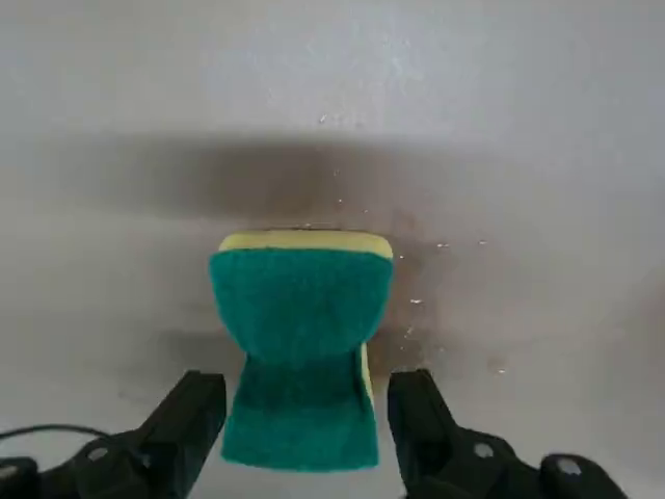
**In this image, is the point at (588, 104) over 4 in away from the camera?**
Yes

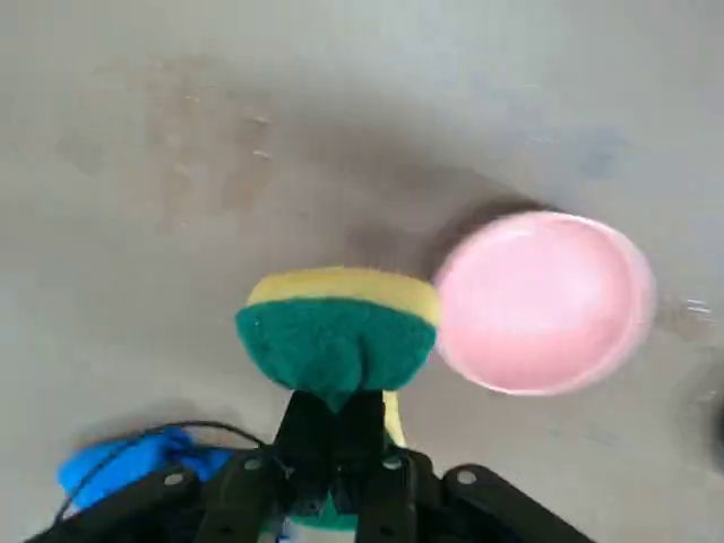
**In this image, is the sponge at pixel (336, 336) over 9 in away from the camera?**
No

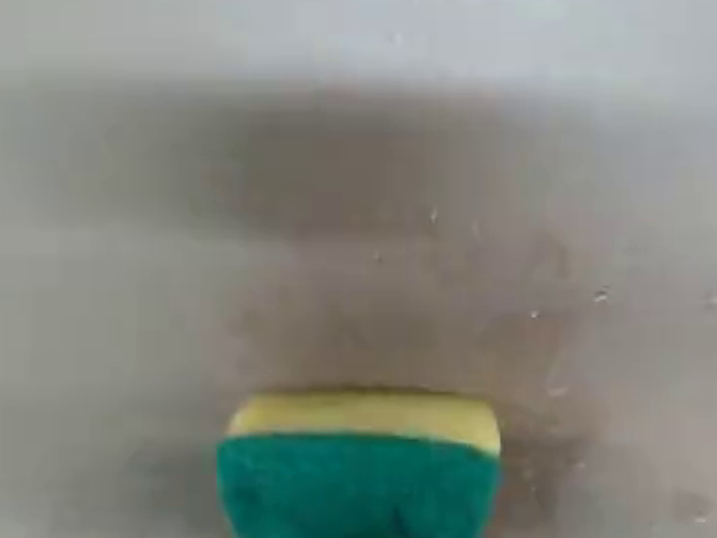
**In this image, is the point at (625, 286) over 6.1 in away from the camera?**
Yes

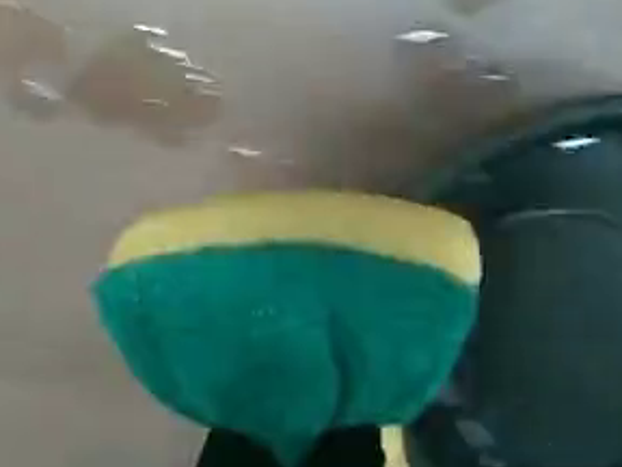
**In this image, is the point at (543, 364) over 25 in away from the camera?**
No

